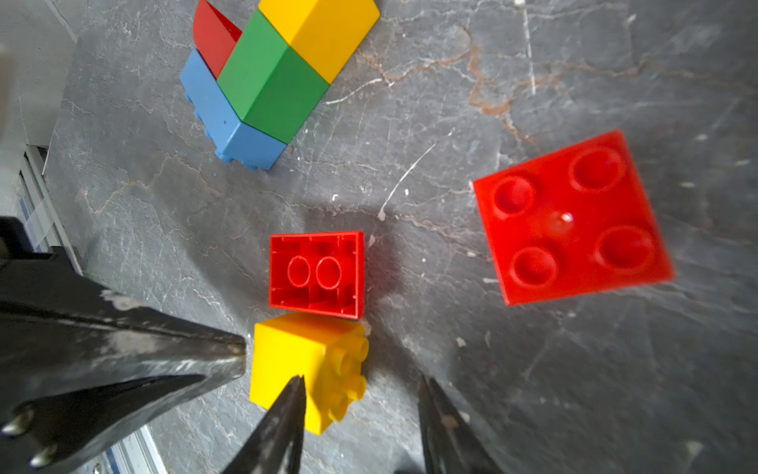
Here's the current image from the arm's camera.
For the square red brick at column 569, row 218 and the yellow brick at column 303, row 366, the object farther from the fingertips of the gripper is the square red brick.
The square red brick at column 569, row 218, as compared with the upturned red brick at column 316, row 275, is found further to the right in the image.
Pushing the square red brick at column 569, row 218 to the upturned red brick at column 316, row 275 moves it, in depth from the camera, farther
The answer for where the upturned red brick at column 316, row 275 is vertically in the image relative to the yellow brick at column 303, row 366 is up.
